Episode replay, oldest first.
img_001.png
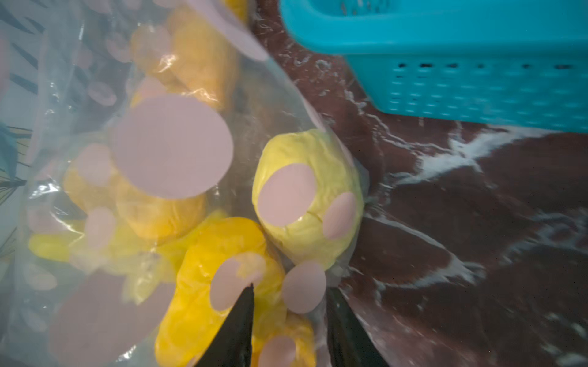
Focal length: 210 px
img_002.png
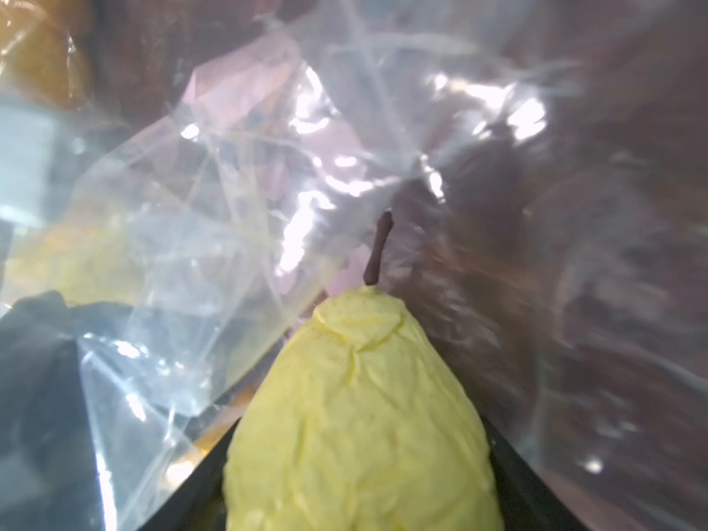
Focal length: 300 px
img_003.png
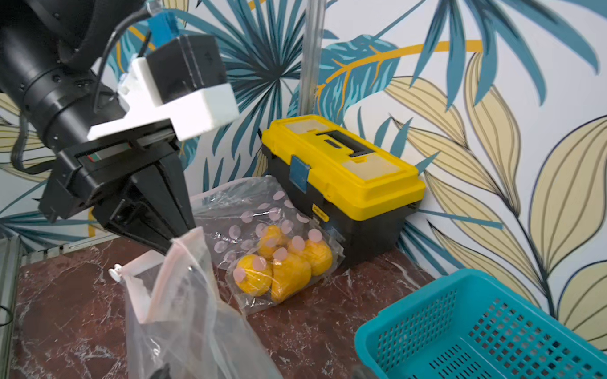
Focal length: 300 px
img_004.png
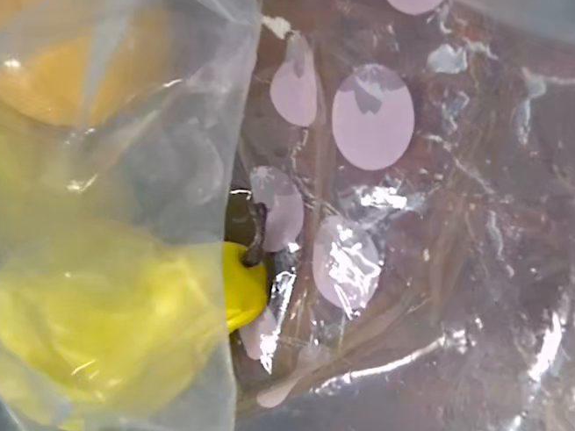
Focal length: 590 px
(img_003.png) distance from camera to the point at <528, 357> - 449 mm
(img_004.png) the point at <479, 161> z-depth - 141 mm
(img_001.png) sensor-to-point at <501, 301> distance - 120 mm
